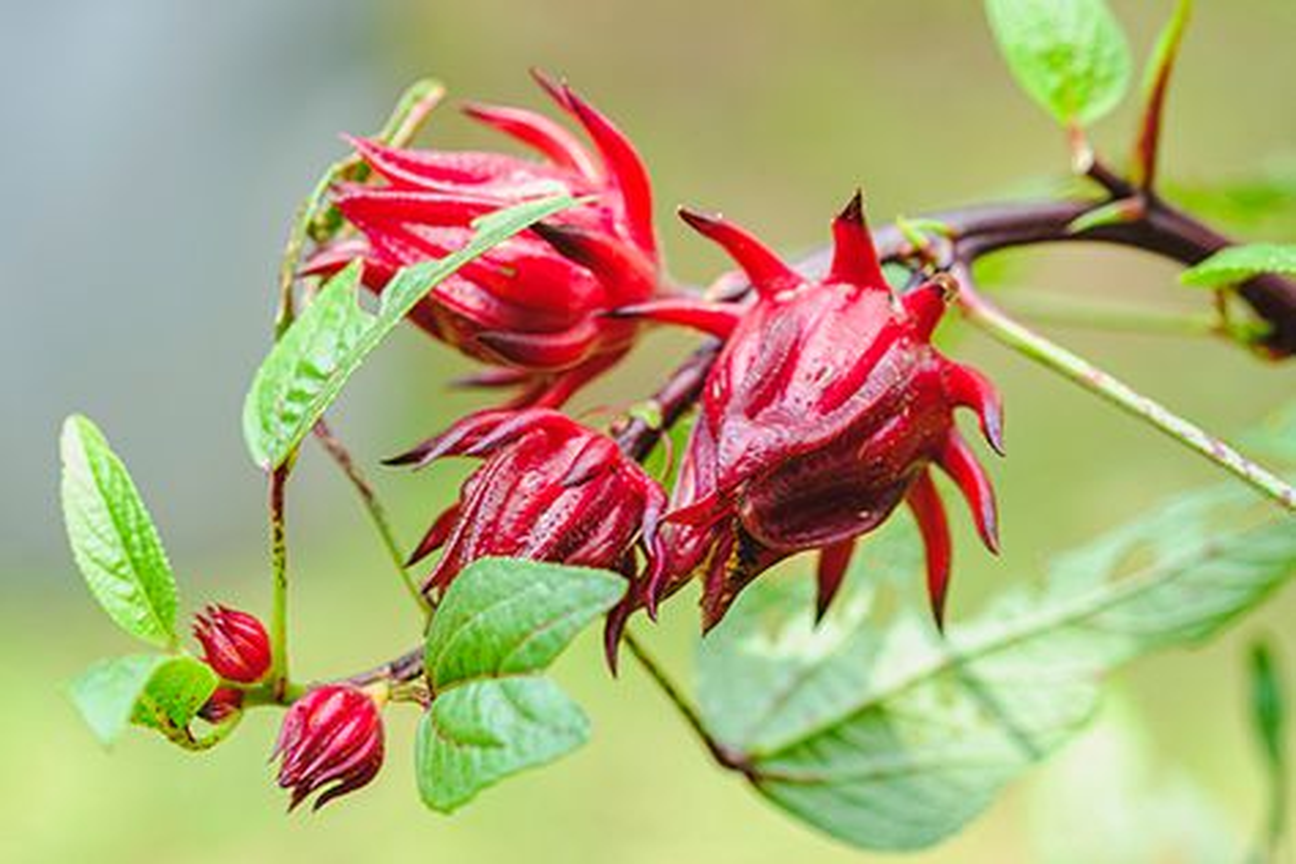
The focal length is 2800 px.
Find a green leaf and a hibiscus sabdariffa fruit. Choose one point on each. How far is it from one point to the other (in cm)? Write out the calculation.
Green leaf: at (354, 337), depth: about 32.2 cm
Hibiscus sabdariffa fruit: at (818, 425), depth: about 32.3 cm
Offset in the image plane: about 5.5 cm
Depth offset = 32.3 - 32.2 = 0.1 cm
Total distance = sqrt(offset in the image plane^2 + depth offset^2) = sqrt(5.5^2 + 0.1^2) = 5.5 cm
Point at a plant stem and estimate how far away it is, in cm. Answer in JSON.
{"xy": [280, 581], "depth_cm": 32.4}
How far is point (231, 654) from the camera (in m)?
0.323
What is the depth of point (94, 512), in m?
0.328
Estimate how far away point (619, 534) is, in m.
0.320
